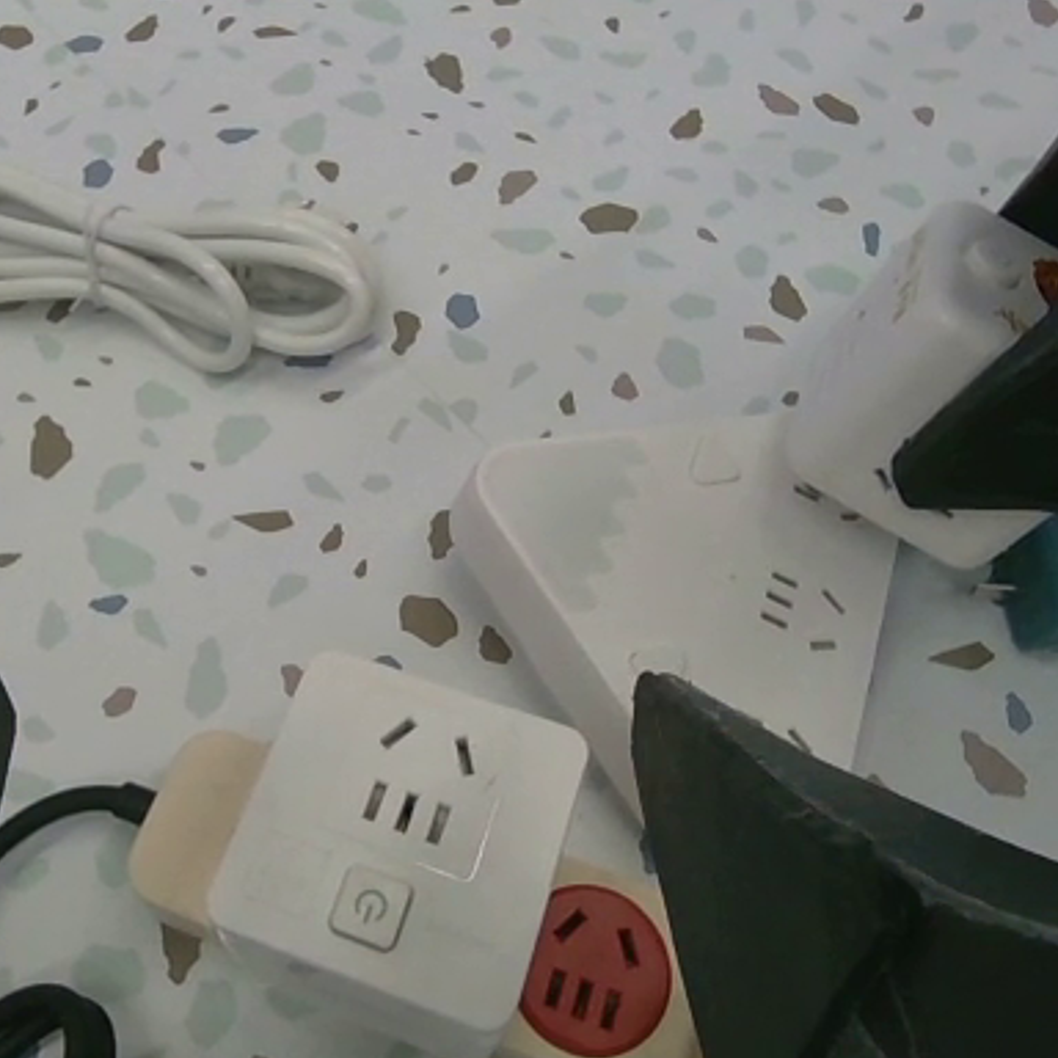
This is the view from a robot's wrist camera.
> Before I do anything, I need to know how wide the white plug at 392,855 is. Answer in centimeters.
5.7 cm
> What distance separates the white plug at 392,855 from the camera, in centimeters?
19.8 cm
